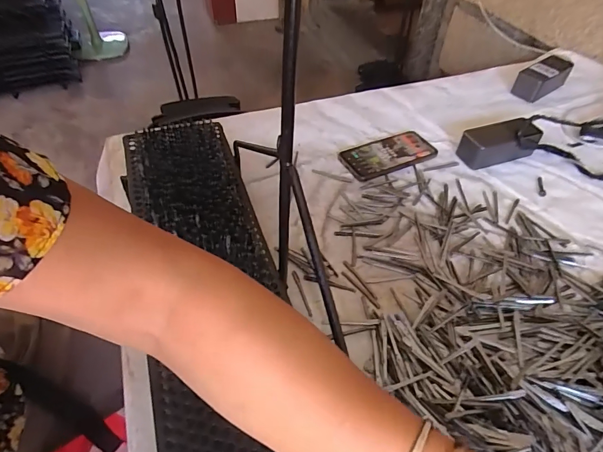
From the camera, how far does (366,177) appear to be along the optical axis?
2.046 ft

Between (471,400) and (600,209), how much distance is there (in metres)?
0.412

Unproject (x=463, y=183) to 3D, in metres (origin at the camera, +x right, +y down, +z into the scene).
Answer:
(0.261, -0.069, 0.633)

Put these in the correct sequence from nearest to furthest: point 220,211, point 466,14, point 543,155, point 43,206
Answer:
point 43,206, point 220,211, point 543,155, point 466,14

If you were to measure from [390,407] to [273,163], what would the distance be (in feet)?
1.533

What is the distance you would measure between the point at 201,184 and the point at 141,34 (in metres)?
2.200

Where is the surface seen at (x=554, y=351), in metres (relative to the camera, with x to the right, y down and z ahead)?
(0.283, 0.141, 0.440)

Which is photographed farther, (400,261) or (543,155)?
(543,155)

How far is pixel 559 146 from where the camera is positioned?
0.695 m

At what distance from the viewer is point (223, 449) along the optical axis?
12.35 inches

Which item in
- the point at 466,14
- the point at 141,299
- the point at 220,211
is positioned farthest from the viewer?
the point at 466,14

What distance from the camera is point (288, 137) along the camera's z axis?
292 mm

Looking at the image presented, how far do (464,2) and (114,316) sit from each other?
1.448 metres

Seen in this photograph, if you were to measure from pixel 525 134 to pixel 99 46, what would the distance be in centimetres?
217.0

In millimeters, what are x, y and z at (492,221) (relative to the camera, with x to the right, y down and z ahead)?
(283, -6, 579)

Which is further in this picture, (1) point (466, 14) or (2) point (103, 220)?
(1) point (466, 14)

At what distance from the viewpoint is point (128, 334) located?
235 millimetres

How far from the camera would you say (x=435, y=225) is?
563 millimetres

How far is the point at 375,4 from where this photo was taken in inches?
92.13

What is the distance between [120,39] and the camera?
2229 millimetres

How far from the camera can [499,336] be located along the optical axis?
0.453m

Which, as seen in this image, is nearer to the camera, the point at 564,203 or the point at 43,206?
the point at 43,206

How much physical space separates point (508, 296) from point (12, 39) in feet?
6.914
